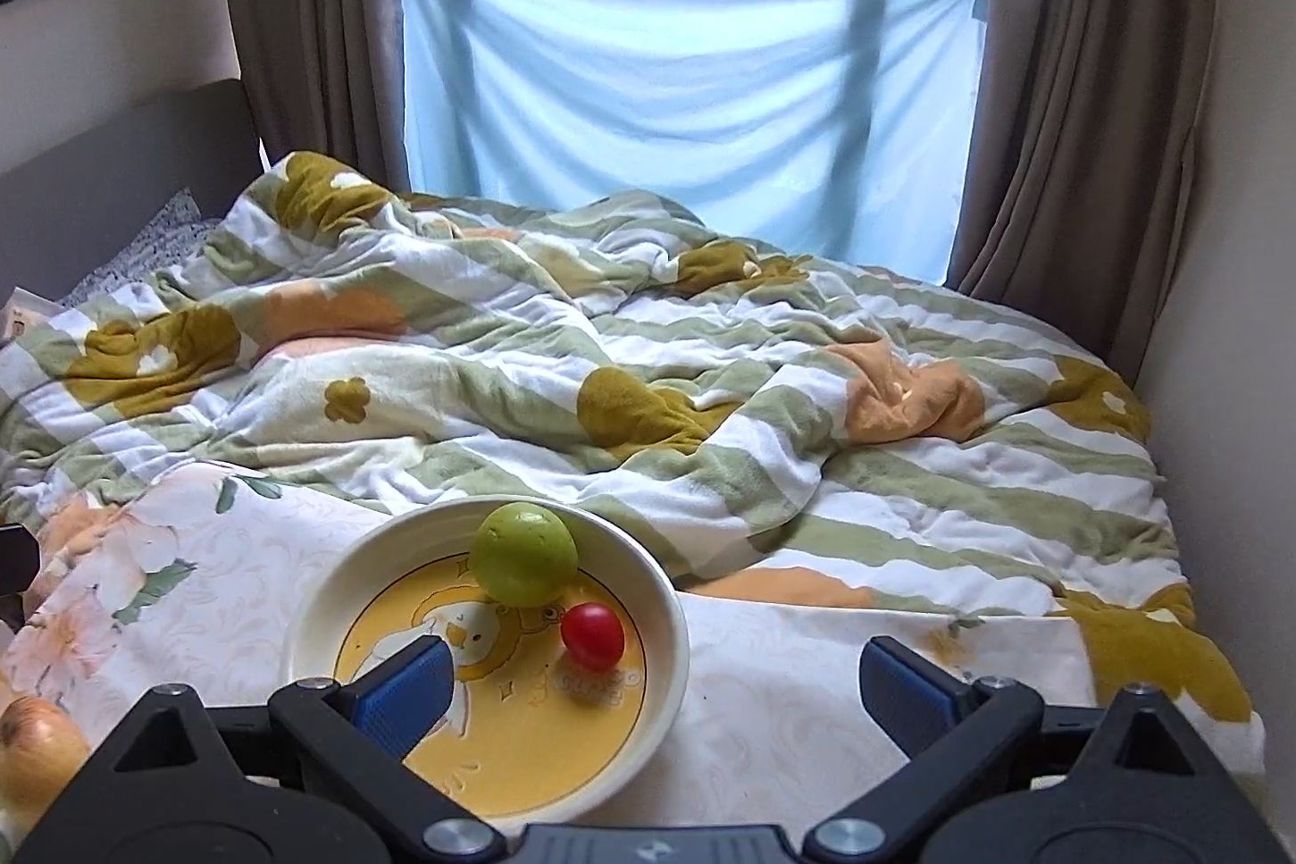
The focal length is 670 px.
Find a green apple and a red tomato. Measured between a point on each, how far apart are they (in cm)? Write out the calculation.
Green apple: pixel (520, 555), depth: about 31.9 cm
Red tomato: pixel (595, 644), depth: about 30.8 cm
Difference in the image plane: about 5.5 cm
Depth difference = 31.9 - 30.8 = 1.1 cm
Straight-line distance = sqrt(difference in the image plane^2 + depth difference^2) = sqrt(5.5^2 + 1.1^2) = 5.6 cm
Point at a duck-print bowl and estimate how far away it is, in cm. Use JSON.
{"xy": [535, 741], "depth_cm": 28.7}
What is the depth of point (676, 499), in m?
0.584
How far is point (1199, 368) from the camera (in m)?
0.790
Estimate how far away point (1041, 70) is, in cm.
84.3
